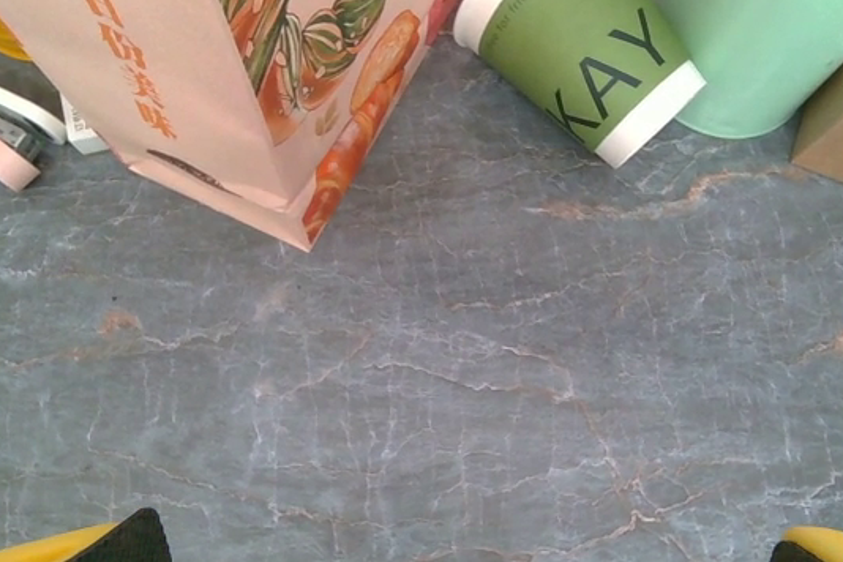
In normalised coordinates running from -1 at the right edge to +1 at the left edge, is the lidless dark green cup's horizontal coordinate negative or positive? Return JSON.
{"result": "negative"}
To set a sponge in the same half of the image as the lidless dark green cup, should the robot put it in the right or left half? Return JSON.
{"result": "right"}
